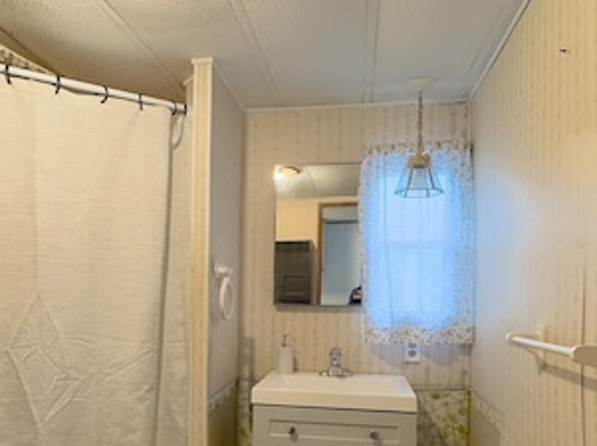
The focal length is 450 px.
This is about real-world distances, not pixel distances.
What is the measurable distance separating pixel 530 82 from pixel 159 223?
1.27 meters

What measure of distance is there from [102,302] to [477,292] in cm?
154

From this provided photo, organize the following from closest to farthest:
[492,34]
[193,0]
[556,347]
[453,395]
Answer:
1. [556,347]
2. [193,0]
3. [492,34]
4. [453,395]

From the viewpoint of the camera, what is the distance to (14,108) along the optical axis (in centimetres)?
142

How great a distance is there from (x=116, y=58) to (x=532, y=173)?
4.90 ft

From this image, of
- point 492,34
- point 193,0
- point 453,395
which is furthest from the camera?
point 453,395

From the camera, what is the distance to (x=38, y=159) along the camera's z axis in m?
1.44

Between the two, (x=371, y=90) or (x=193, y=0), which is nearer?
(x=193, y=0)

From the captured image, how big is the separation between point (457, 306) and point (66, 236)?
5.33 ft

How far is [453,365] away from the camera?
2.09 metres

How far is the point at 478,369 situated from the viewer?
1.93 meters

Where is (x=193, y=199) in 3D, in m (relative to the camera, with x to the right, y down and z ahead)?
(-0.42, -0.08, 1.76)

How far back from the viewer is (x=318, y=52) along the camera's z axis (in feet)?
5.94

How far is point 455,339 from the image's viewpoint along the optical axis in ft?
6.69

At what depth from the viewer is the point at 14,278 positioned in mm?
1337

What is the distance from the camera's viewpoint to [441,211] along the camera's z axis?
83.7 inches

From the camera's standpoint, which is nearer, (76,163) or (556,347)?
(556,347)

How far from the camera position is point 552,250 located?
1.26 meters

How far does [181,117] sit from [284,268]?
0.84m

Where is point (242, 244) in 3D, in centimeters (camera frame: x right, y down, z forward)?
(-29, 13, 224)

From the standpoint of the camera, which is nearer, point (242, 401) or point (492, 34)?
point (492, 34)

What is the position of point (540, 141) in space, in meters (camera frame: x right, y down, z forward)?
(0.66, -0.20, 1.39)

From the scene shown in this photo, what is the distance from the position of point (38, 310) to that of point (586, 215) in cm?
153
